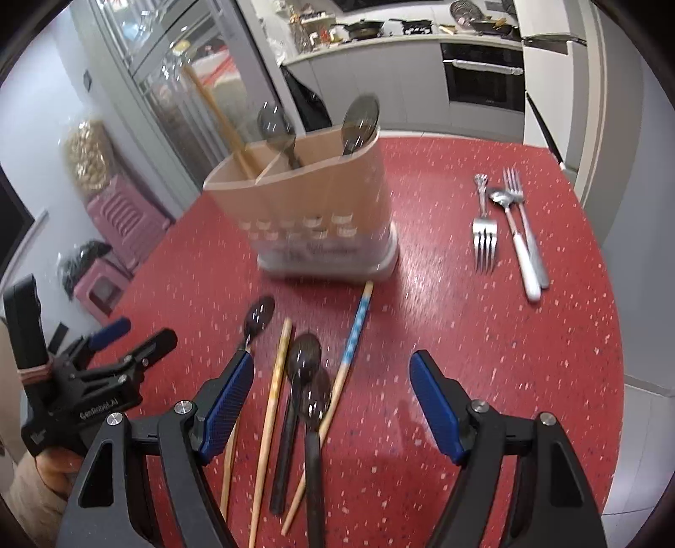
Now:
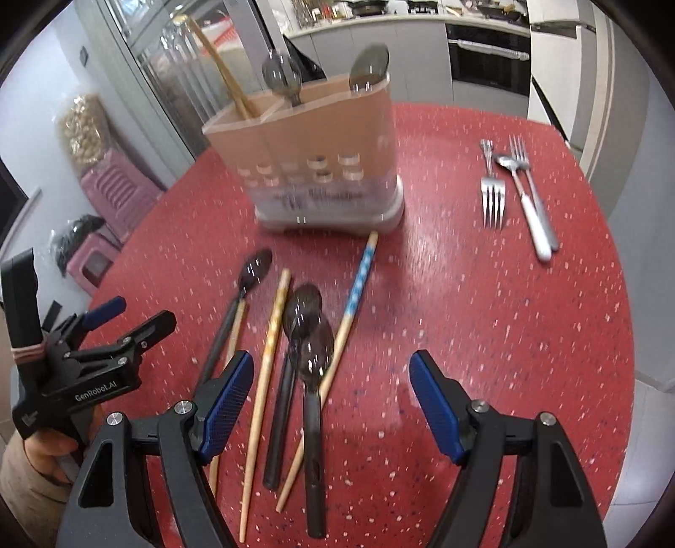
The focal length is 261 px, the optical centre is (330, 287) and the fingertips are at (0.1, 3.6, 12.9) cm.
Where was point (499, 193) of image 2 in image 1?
[490, 234]
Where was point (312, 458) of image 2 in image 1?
[313, 488]
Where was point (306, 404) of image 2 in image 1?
[308, 441]
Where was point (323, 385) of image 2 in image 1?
[321, 427]
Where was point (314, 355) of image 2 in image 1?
[314, 401]
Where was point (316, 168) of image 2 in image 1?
[311, 226]
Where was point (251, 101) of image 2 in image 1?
[249, 152]
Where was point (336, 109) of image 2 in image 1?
[328, 173]
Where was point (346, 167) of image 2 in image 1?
[341, 225]
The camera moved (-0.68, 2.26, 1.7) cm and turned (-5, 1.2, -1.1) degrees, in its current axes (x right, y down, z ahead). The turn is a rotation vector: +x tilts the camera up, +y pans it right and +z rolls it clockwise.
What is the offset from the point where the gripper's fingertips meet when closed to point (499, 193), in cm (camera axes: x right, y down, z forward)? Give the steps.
In image 1: (490, 234)
Lens distortion: too large to triangulate
Depth ≈ 19.9 cm
Right of the camera ≈ 16.2 cm
Down from the camera ≈ -9.1 cm
From the fingertips = (right, down, depth) − fingertips = (16.2, -9.1, 19.9) − (0.1, 3.6, 12.9) = (16.1, -12.7, 7.0) cm
Between the fingers? no
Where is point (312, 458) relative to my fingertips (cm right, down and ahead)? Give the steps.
In image 1: (313, 488)
Lens distortion: too large to triangulate
Depth ≈ 13.8 cm
Right of the camera ≈ -1.1 cm
Down from the camera ≈ 10.7 cm
From the fingertips = (right, down, depth) − fingertips = (-1.1, 10.7, 13.8) − (0.1, 3.6, 12.9) = (-1.2, 7.1, 0.9) cm
Between the fingers? no
